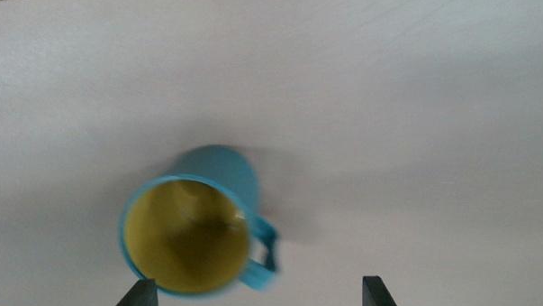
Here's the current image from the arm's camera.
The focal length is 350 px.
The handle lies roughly 112 mm from the fingertips.
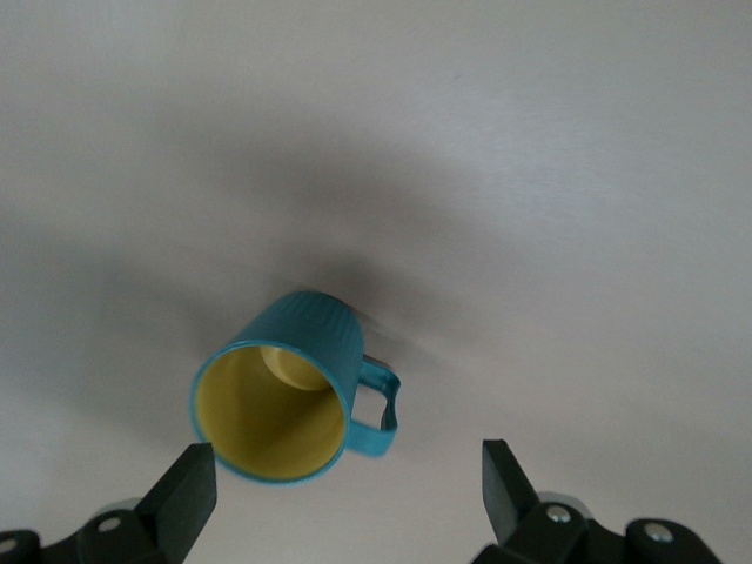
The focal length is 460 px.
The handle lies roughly 147 mm from the fingertips.
